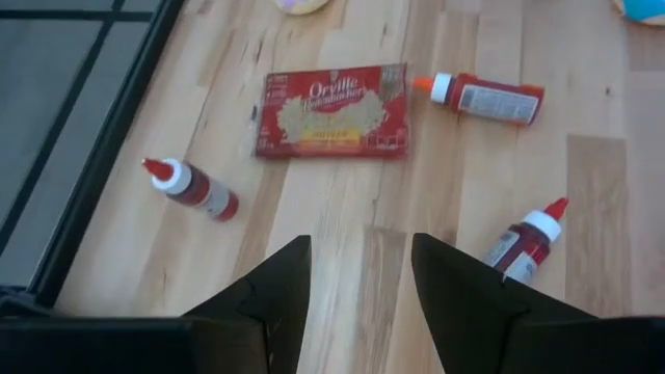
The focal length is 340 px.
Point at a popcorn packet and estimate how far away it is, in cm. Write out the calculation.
Position in the image: (333, 111)
Edge pixels: (260, 111), (406, 110)
Size in the image = √((406 − 260)² + (111 − 110)²) = 146 px
True size ≈ 15.8 cm
Distance = focal length × true size / size in the image = 340 × 15.8 / 146 = 36.8 cm
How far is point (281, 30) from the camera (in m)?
0.43
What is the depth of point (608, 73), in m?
0.32
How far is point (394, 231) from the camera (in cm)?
31.5
